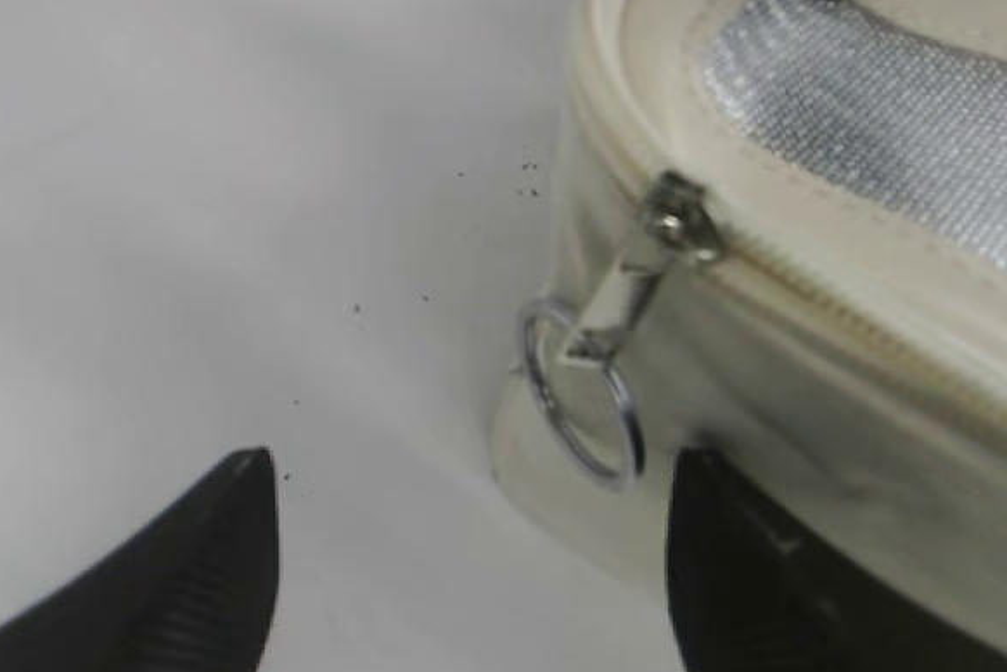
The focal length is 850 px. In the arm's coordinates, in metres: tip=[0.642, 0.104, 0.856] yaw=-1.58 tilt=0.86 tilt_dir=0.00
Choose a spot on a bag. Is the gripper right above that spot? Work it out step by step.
Bag: pixel (774, 302)
Going straight down, the gripper lands at: (465, 611)
Error right in the picture ≈ 0.034 m
Error up in the picture ≈ 0.016 m
Picture right, in the arm's axes = (cos(yaw), sin(yaw)) = (cos(-1.58), sin(-1.58)) = (-0.009, -1.000)
Picture up, in the arm's axes = (-sin(yaw), cos(yaw)) = (1.000, -0.009)
Move = error right × picture right + error up × picture up = 0.034 × (-0.009, -1.000) + 0.016 × (1.000, -0.009) = (0.016, -0.034) m
Goal = tip + move = (0.642, 0.104) + (0.016, -0.034) = (0.658, 0.070) m
Distance to move = √(0.016² + (-0.034)²) = 0.038 m
Lined up (within 0.02 m)? 0.038 ≥ 0.02, so no
